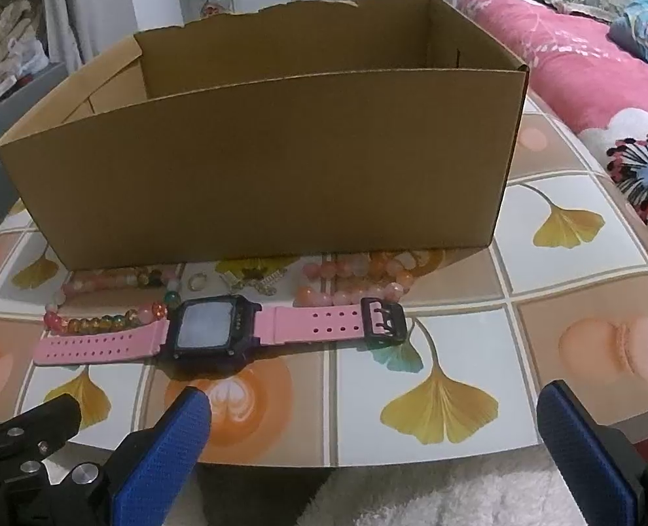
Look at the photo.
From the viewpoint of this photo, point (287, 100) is 17 cm away.
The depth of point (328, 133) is 19 cm.
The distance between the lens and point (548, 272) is 20 cm.
